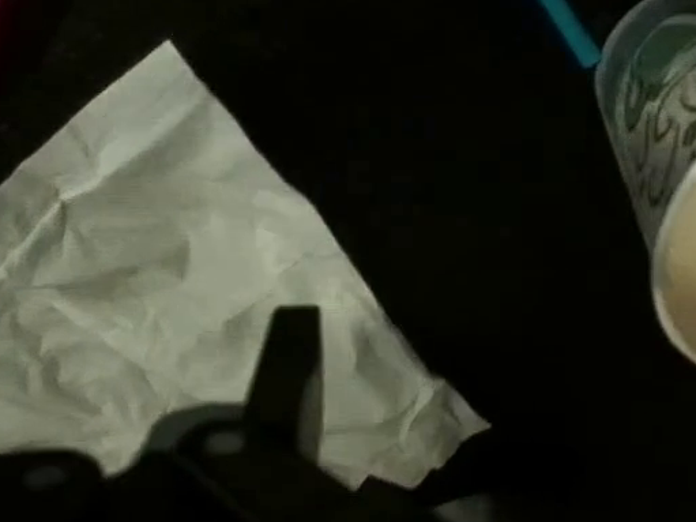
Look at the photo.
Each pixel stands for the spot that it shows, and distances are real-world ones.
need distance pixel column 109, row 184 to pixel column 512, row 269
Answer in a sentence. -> The 3D distance between pixel column 109, row 184 and pixel column 512, row 269 comes to 0.15 m.
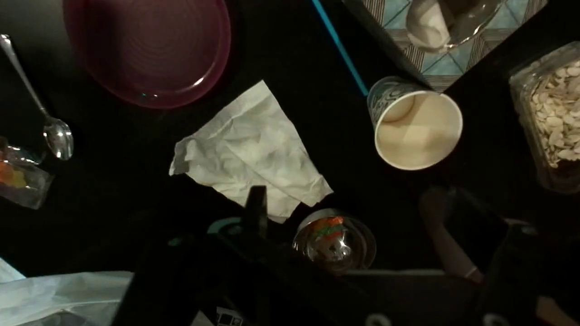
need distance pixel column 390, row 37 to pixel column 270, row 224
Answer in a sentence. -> The 3D distance between pixel column 390, row 37 and pixel column 270, row 224 comes to 0.34 m.
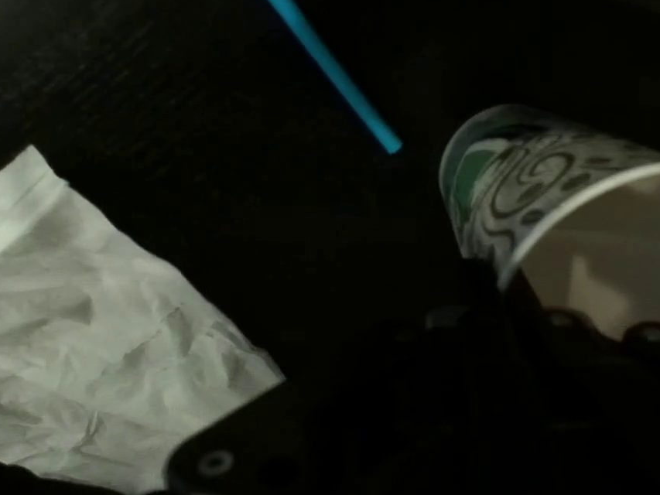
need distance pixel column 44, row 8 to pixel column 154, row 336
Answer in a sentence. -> The 3D distance between pixel column 44, row 8 and pixel column 154, row 336 comes to 0.14 m.
